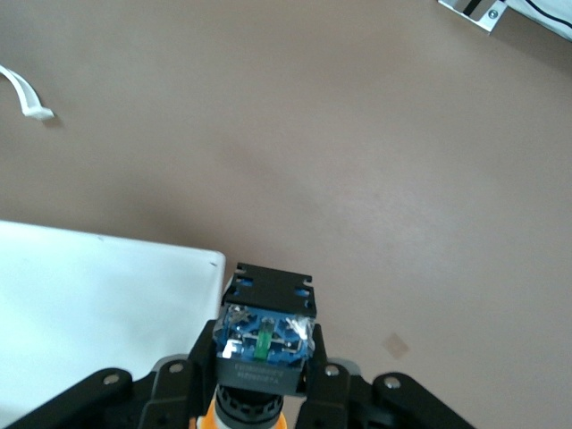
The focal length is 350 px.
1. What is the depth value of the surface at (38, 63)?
0.496 m
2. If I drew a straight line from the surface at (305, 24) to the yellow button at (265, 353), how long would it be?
0.468 m
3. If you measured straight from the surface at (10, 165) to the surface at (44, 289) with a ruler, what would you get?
0.327 m
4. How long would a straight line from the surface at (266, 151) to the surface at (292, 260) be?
0.152 m
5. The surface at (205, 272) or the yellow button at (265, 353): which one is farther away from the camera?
the surface at (205, 272)
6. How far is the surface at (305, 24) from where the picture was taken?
0.472 m
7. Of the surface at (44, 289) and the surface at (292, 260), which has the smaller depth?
the surface at (44, 289)
